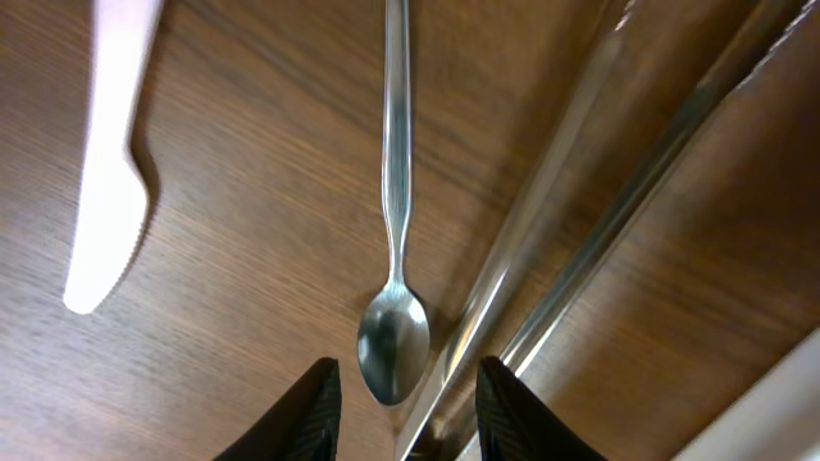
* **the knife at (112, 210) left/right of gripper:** left
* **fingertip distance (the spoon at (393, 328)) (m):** 0.058
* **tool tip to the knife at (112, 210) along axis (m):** 0.067
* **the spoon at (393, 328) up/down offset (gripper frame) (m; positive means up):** -0.027
